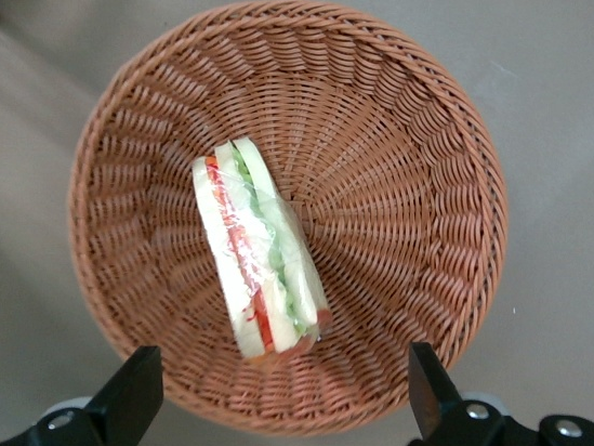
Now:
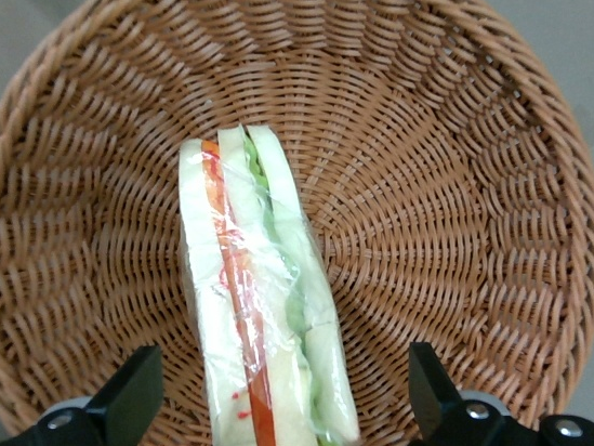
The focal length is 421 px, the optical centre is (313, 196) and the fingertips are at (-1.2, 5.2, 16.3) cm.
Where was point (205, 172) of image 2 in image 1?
[209, 180]
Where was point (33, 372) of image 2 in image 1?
[116, 300]
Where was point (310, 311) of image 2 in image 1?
[283, 256]
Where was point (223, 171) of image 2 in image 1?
[221, 177]
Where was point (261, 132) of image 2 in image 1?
[243, 143]
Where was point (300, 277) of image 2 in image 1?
[275, 237]
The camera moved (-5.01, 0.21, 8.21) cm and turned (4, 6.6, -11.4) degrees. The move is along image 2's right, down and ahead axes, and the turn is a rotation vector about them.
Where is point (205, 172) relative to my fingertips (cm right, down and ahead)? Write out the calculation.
In image 1: (209, 180)
Lens distortion: small
With the camera's turn undone = (209, 180) rotated by (-4, -6.6, 11.4) degrees = (159, 183)
Disparity in x = 159 - 205 = -46 px
Pixels from centre = 159 - 313 = -154 px
Depth = (focal length * move right - pixels from centre * move ahead) / disparity = (421 * (-5.01) - (-154) * 8.21) / (-46) = (-2109.21 - (-1264.34)) / (-46) = -844.87 / (-46) = 18.4 cm
Right of the camera = (x - centre x) * depth / focal length = (205 - 313) * 18.4 / 421 = -4.7 cm
Down from the camera = (y - centre y) * depth / focal length = (172 - 196) * 18.4 / 421 = -1.0 cm
Offset = (right, down, depth) - fingertips = (-4.7, -1.0, 18.4) - (-1.2, 5.2, 16.3) = (-3.5, -6.2, 2.1) cm
Is that point where the fingertips would close? no
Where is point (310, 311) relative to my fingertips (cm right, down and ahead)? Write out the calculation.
In image 1: (283, 256)
Lens distortion: small
With the camera's turn undone = (283, 256) rotated by (-4, -6.6, 11.4) degrees = (219, 275)
Disparity in x = 219 - 310 = -91 px
Pixels from centre = 219 - 313 = -94 px
Depth = (focal length * move right - pixels from centre * move ahead) / disparity = (421 * (-5.01) - (-94) * 8.21) / (-91) = (-2109.21 - (-771.74)) / (-91) = -1337.47 / (-91) = 14.7 cm
Right of the camera = (x - centre x) * depth / focal length = (310 - 313) * 14.7 / 421 = -0.1 cm
Down from the camera = (y - centre y) * depth / focal length = (311 - 196) * 14.7 / 421 = 4.0 cm
Offset = (right, down, depth) - fingertips = (-0.1, 4.0, 14.7) - (-1.2, 5.2, 16.3) = (1.1, -1.2, -1.6) cm
Is that point where the fingertips would close? maybe
